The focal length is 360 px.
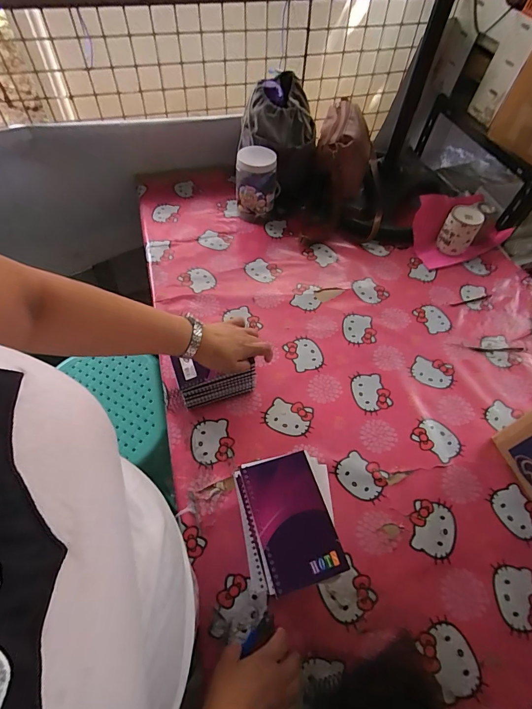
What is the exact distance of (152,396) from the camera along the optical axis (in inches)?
32.43

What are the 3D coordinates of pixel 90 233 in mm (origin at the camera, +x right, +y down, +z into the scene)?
(-520, -359, 1070)

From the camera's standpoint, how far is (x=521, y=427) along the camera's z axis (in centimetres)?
57.5

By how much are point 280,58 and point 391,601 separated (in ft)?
3.98

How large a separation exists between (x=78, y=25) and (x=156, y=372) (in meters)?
0.76

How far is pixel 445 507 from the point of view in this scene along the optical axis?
0.59 metres

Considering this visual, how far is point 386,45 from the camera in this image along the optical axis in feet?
3.27

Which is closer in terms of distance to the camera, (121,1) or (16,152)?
(121,1)

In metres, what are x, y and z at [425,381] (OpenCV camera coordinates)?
(0.320, 0.055, 0.726)

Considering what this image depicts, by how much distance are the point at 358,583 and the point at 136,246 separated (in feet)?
3.40

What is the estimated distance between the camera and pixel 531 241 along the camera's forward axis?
1017 mm

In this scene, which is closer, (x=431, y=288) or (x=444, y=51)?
(x=431, y=288)

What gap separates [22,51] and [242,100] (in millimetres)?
505

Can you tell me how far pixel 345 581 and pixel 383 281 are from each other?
63.2cm

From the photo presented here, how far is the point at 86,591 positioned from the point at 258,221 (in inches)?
36.67

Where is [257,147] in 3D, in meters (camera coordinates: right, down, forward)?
(-0.020, -0.506, 0.884)

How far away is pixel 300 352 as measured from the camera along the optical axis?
0.75 meters

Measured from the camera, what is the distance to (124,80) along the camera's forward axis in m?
0.87

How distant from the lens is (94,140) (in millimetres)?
937

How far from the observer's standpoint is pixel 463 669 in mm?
474

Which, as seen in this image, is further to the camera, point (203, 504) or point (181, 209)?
point (181, 209)

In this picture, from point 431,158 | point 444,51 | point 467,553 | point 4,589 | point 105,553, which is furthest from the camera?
point 431,158

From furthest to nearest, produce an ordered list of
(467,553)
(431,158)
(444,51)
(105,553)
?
(431,158), (444,51), (467,553), (105,553)
